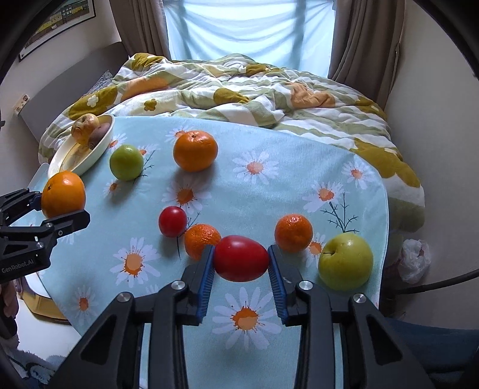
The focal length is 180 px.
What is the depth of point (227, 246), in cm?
10.6
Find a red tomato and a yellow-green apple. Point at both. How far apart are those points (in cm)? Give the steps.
Red tomato: pixel (241, 259), depth: about 10.1 cm
Yellow-green apple: pixel (346, 262), depth: about 12.7 cm
Gap in the image plane: about 8.7 cm
Depth gap = 12.7 - 10.1 = 2.6 cm
Distance = sqrt(gap in the image plane^2 + depth gap^2) = sqrt(8.7^2 + 2.6^2) = 9.1 cm
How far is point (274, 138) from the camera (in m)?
0.269
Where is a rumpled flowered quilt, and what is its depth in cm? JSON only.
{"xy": [239, 87], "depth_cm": 76.0}
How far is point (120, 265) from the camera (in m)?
0.173
